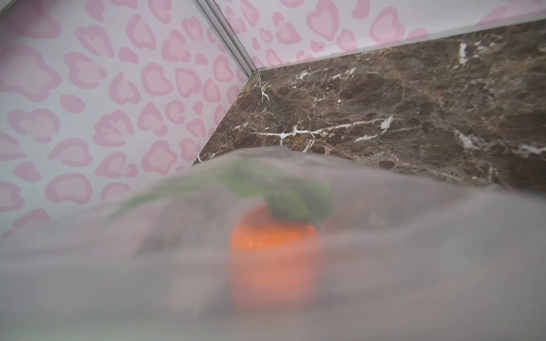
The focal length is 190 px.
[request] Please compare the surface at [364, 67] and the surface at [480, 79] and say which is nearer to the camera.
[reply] I'd say the surface at [480, 79].
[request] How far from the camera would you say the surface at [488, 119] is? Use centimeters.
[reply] 20.6 cm or so.
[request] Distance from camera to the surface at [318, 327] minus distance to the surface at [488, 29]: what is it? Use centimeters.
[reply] -19.2 cm.
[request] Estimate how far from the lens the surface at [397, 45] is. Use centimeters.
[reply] Around 32.7 cm.
